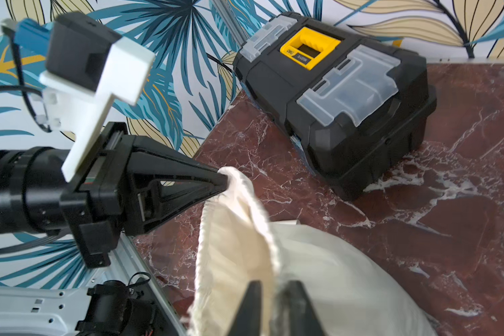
In gripper terms, how much left/right and up/down until the tool tip points at the toolbox at x=343, y=91? Use cm. Leave out the unit. Count left and down as positive.
=> [-9.6, -2.9]
Let me know the depth of the toolbox at x=343, y=91. Use cm. Leave out the unit.
=> 32.2
